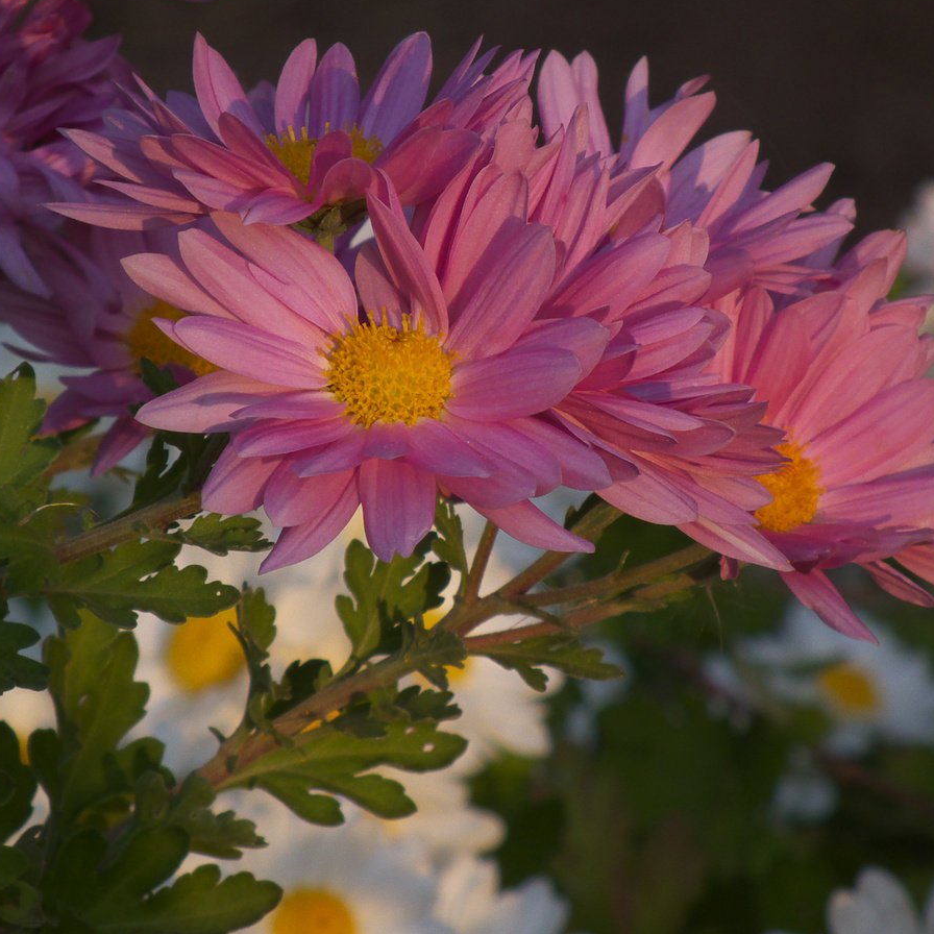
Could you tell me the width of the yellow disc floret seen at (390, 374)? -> Roughly 1.6 centimeters.
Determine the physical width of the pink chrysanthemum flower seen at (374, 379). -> Roughly 5.7 centimeters.
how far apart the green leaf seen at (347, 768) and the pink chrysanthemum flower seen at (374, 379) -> Roughly 7.3 centimeters.
